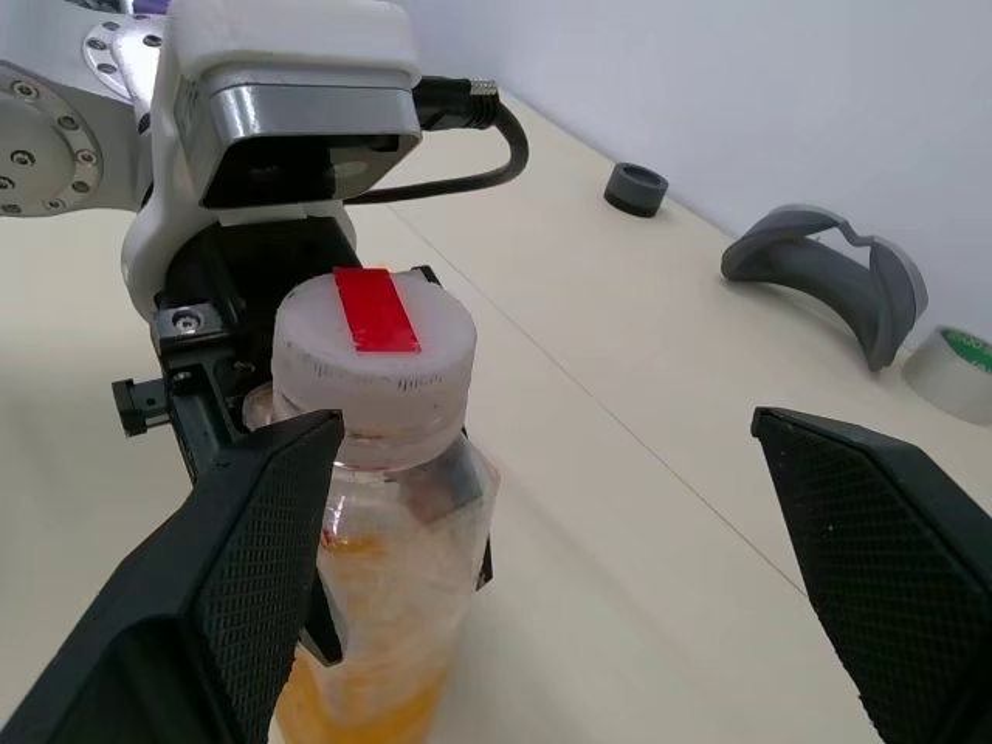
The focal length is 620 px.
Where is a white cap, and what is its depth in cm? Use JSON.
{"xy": [400, 402], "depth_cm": 11.6}
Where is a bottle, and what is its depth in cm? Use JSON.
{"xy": [411, 495], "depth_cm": 12.9}
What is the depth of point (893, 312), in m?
0.525
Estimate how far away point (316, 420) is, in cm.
9.3
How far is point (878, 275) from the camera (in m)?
0.535
